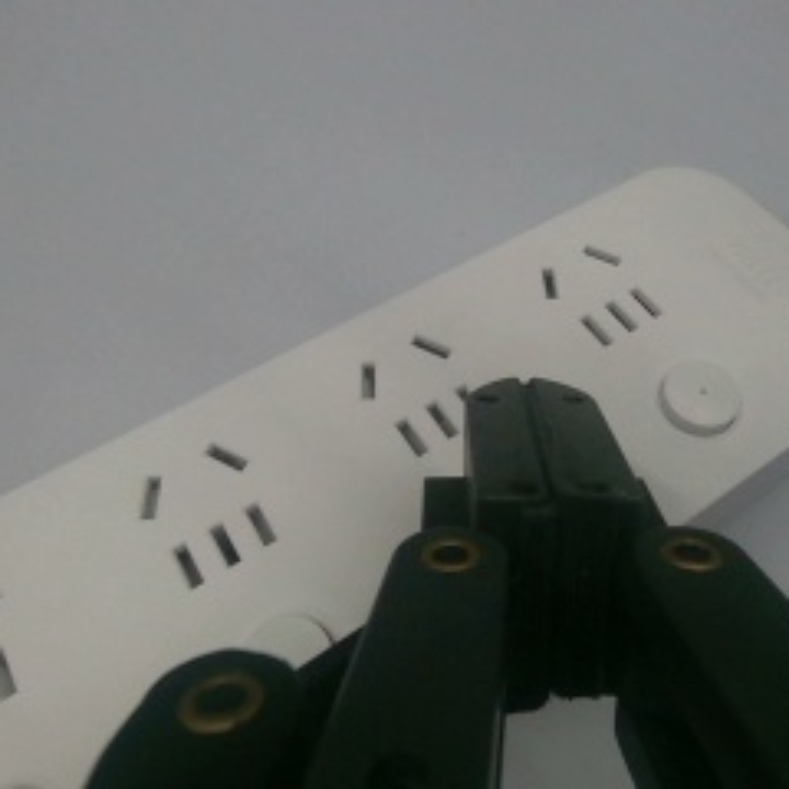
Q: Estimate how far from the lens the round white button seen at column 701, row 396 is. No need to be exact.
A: Its depth is about 13 centimetres.
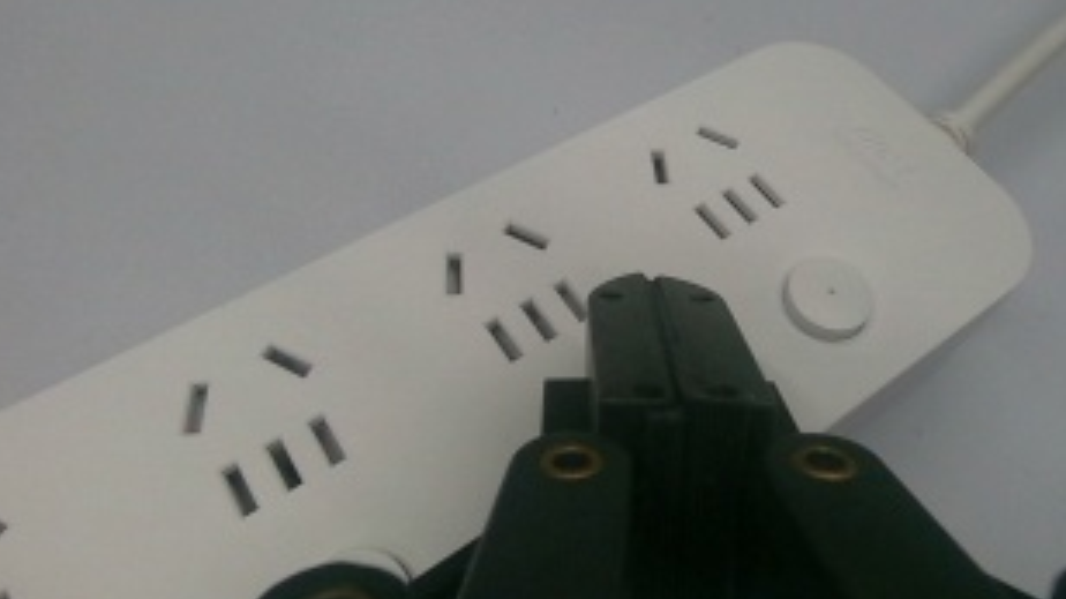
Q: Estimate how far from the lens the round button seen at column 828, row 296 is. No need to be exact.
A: Its depth is about 12 centimetres.
